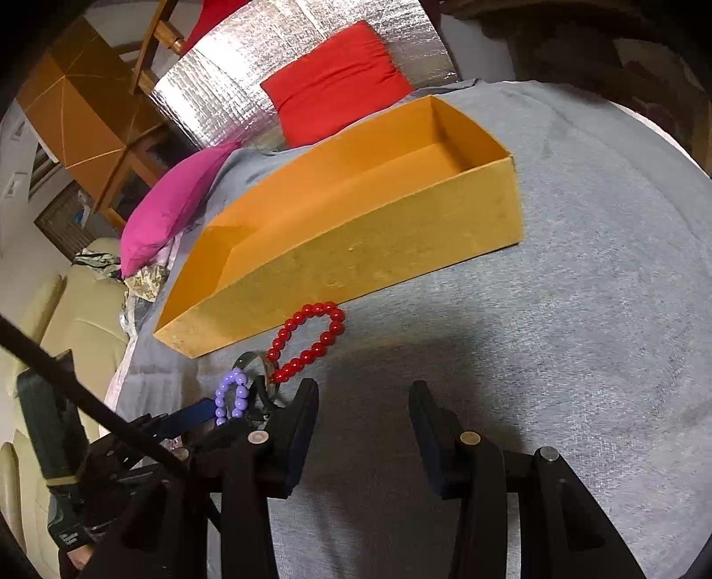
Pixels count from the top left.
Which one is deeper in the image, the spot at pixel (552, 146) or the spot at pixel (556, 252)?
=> The spot at pixel (552, 146) is farther.
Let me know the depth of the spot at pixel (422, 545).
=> Roughly 3.6 inches.
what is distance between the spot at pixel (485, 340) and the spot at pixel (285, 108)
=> Looks like 34.5 inches.
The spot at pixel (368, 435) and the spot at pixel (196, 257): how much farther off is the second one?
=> The spot at pixel (196, 257) sits 7.7 inches further back.
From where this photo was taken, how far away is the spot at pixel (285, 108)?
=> Looks like 25.4 inches.
